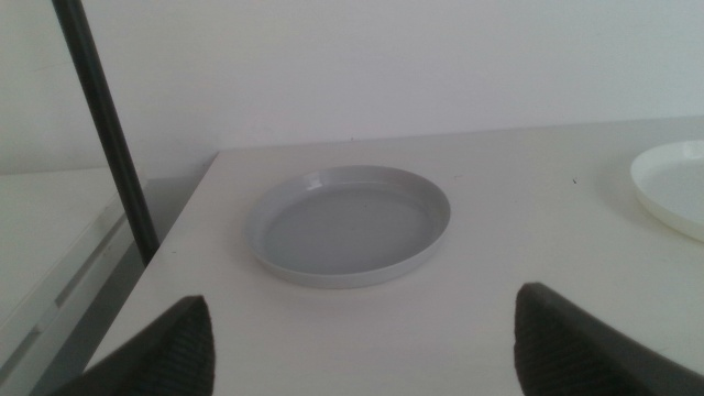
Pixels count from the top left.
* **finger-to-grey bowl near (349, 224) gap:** 35.5 centimeters
